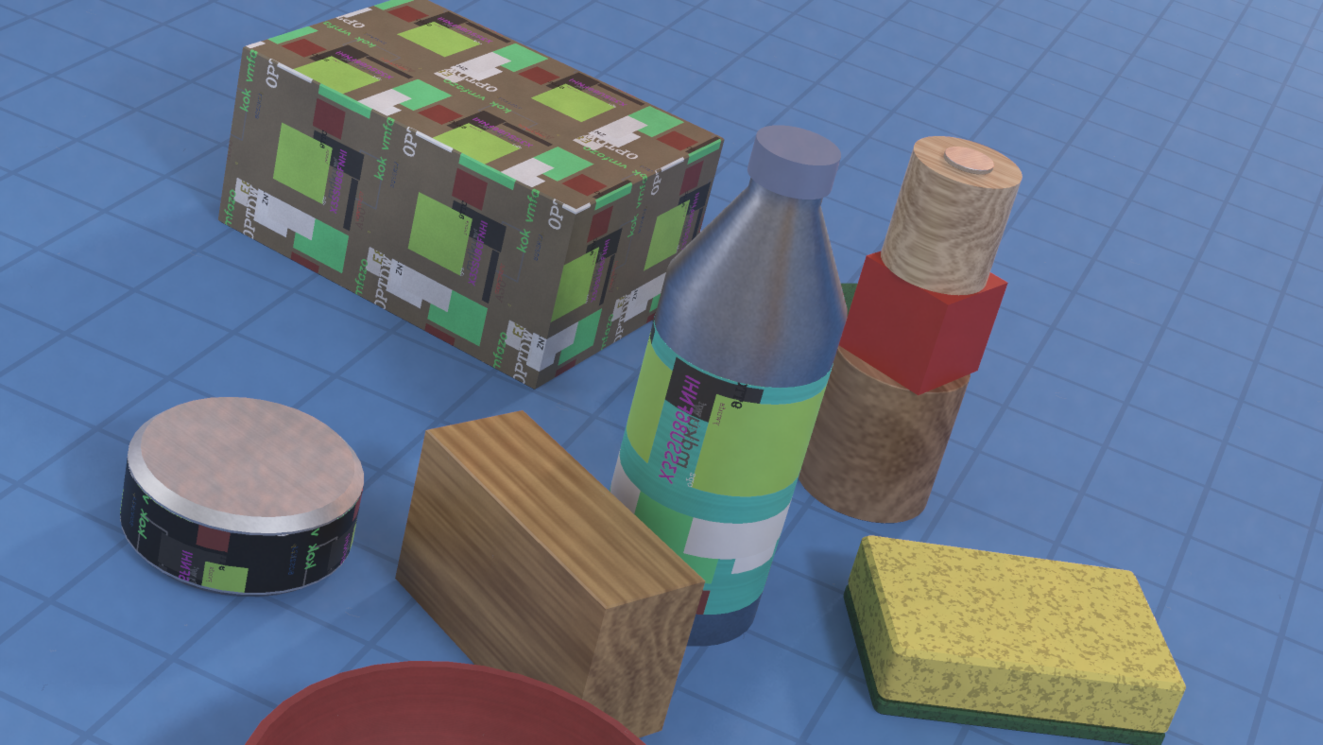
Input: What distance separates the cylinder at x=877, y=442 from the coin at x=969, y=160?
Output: 122mm
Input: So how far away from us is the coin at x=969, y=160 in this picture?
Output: 881mm
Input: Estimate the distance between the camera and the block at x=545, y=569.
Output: 751mm
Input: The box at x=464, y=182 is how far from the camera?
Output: 949mm
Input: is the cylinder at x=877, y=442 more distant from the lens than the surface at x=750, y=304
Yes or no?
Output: yes
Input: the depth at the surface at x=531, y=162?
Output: 953mm
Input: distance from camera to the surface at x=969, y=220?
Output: 873mm
